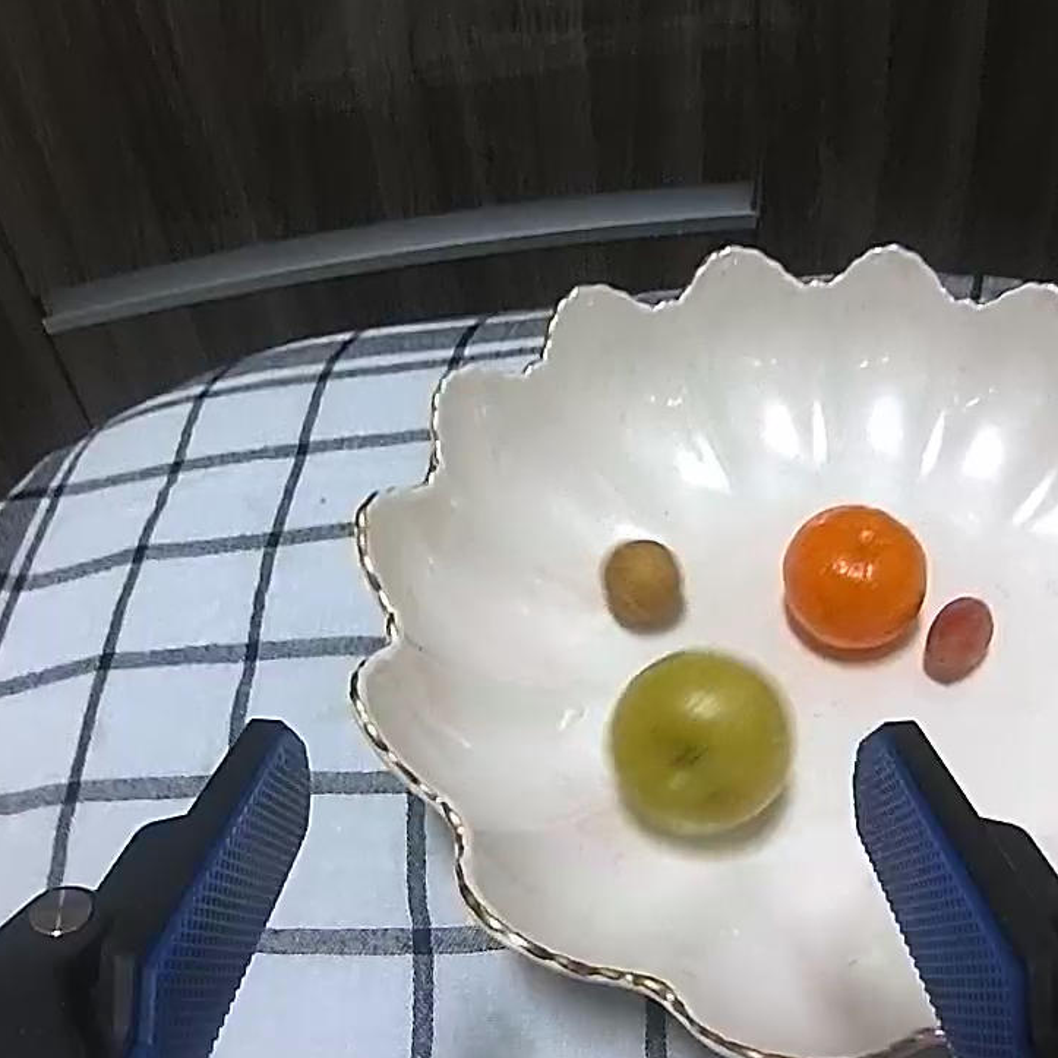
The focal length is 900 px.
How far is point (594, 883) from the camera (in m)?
0.210
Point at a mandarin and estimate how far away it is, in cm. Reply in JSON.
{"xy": [856, 574], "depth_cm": 25.6}
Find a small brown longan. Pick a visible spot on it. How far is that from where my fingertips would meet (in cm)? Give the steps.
Where the fingertips would meet: at (576, 733), depth ≈ 13.1 cm
Small brown longan: at (640, 586), depth ≈ 28.0 cm
Ahead = object depth - fingertip depth = 28.0 - 13.1 = 14.9 cm
Right of the fingertips ≈ 2.0 cm
Down from the fingertips ≈ -0.8 cm
Straight-line distance = √(ahead² + right² + down²) = √(14.9² + 2.0² + (-0.8)²) = 15.1 cm
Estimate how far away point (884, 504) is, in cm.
31.8
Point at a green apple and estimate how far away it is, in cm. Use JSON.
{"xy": [698, 742], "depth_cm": 21.8}
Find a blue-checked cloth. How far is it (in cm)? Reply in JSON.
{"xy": [183, 588], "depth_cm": 32.1}
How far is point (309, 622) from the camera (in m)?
0.307
